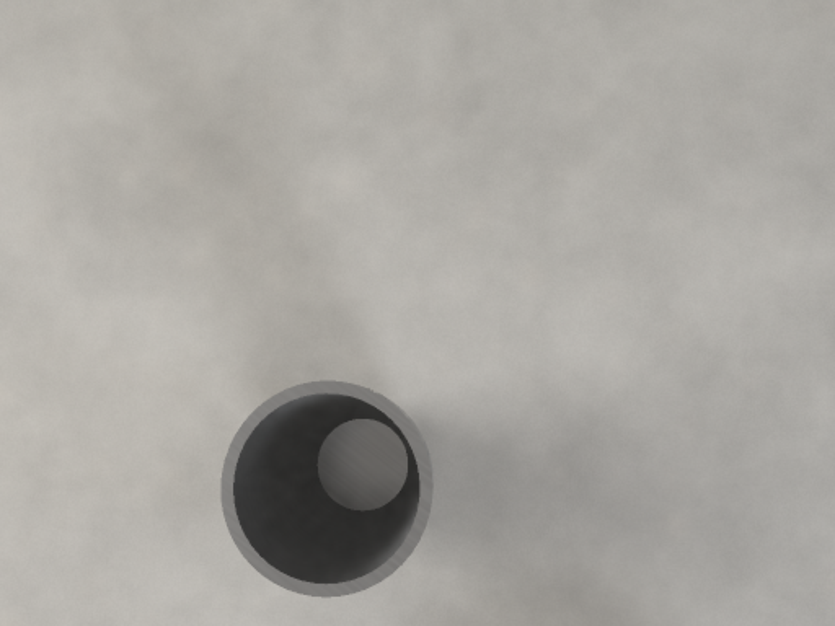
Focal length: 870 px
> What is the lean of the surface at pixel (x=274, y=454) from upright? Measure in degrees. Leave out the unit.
5
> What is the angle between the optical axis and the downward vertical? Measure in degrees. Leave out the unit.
7
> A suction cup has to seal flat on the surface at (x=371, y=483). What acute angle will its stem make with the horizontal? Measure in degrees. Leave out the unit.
90
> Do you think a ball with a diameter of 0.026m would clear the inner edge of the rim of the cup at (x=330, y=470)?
yes
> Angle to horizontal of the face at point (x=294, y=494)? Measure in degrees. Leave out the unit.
83
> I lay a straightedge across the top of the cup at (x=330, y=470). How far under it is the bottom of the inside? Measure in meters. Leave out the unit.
0.094
